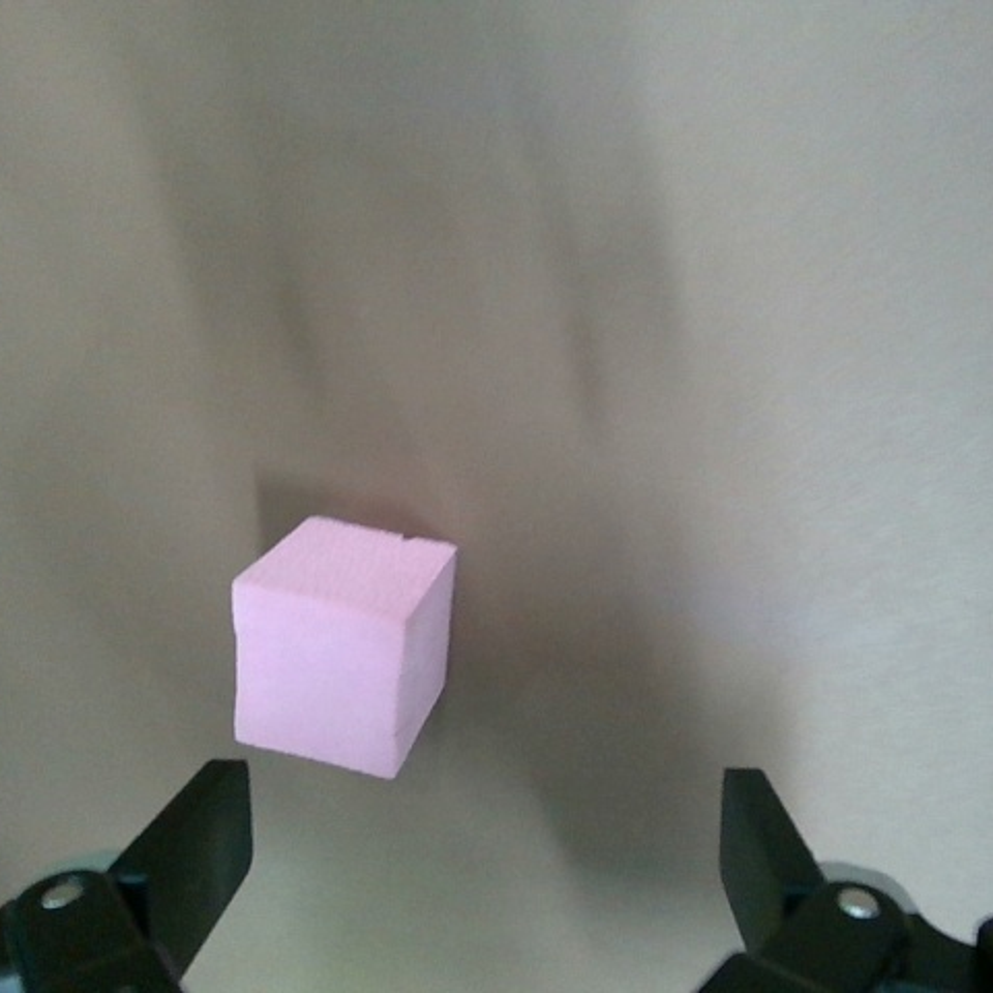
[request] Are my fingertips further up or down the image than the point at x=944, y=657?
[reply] down
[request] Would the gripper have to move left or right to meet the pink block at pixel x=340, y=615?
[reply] left
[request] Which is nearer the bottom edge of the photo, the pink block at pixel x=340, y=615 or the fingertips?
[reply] the fingertips
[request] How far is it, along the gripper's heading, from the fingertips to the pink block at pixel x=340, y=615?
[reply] around 8.2 centimeters
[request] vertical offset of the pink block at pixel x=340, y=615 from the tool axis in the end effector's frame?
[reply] up: 2.2 centimeters
